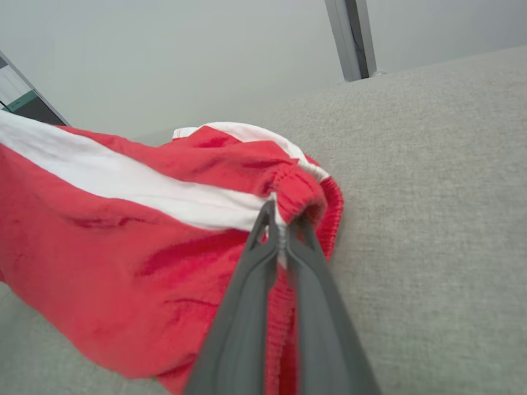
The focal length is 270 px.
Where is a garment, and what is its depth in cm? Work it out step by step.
Location: (116, 217)
Endpoints: (130, 376), (146, 146)
Apparent size = √((146 − 130)² + (376 − 146)²) = 231 px
Physical size ≈ 13.0 cm
Distance from the camera = focal length × physical size ÷ apparent size = 270 × 13.0 ÷ 231 = 15.2 cm
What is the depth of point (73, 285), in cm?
16.9
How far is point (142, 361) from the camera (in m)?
0.136
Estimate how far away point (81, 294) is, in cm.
16.5
